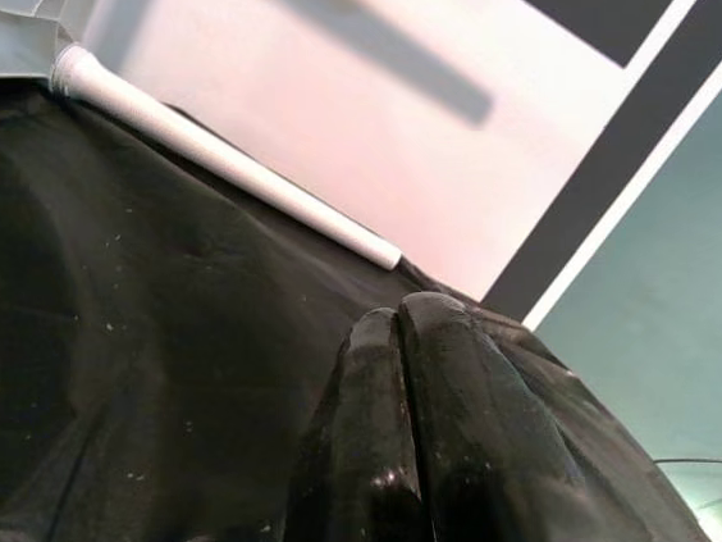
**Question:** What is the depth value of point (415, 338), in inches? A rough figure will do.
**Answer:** The camera is 3 inches from point (415, 338).

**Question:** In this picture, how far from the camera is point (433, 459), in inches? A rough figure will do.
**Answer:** Point (433, 459) sits about 2 inches away.

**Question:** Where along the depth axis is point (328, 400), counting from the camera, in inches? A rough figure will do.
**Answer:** Roughly 3 inches.

